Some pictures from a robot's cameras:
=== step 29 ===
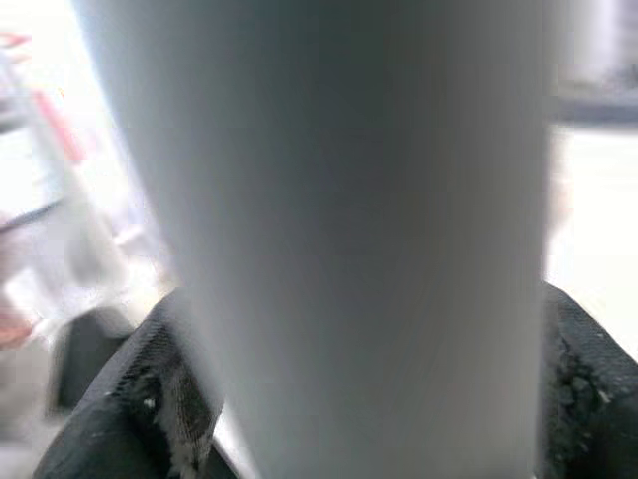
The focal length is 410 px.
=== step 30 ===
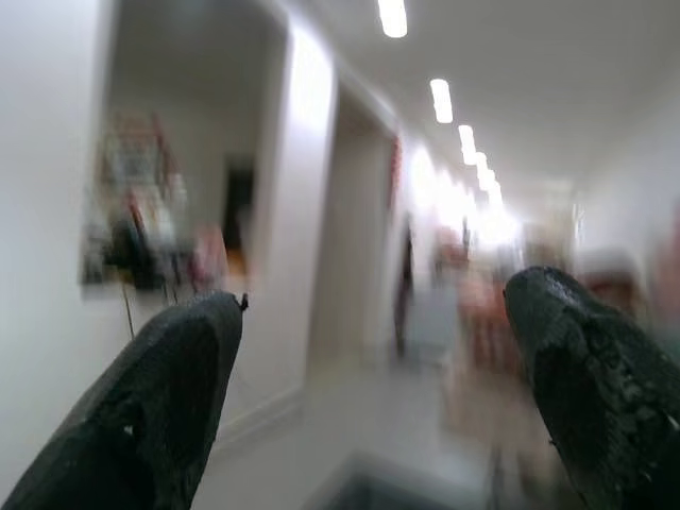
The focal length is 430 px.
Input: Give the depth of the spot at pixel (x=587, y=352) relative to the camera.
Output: Approximately 7.0 cm.
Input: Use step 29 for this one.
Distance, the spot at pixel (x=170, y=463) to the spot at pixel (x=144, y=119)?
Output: Approximately 5.3 cm.
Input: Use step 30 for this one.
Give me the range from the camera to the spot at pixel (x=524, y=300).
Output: Approximately 9.1 cm.
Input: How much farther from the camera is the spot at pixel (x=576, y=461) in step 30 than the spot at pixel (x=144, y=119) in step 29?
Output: 2.1 cm.
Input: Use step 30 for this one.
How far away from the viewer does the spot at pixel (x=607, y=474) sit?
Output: Approximately 6.6 cm.
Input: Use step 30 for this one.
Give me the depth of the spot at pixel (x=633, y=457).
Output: Approximately 6.2 cm.
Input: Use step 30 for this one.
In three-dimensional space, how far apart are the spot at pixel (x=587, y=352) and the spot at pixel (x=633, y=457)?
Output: Approximately 1.5 cm.
